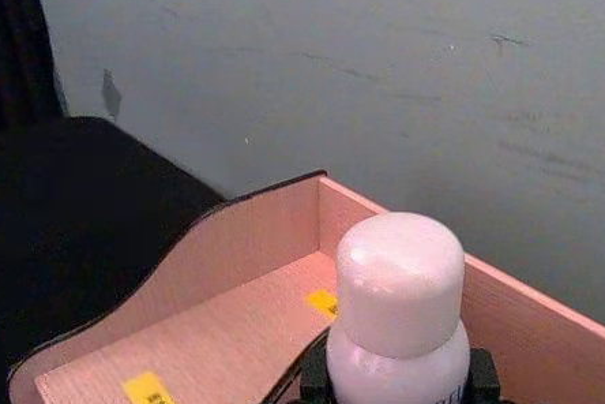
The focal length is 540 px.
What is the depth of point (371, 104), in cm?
39.1
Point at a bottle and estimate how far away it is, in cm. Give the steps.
Pixel: (398, 348)
Endpoints: (328, 350), (468, 343)
Apparent size = sqrt((468 - 328)^2 + (350 - 343)^2) = 140 px
Actual size: about 3.8 cm
Depth = focal length * actual size / apparent size = 540 * 3.8 / 140 = 14.7 cm
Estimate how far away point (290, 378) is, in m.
0.21
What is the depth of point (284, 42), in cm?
43.9
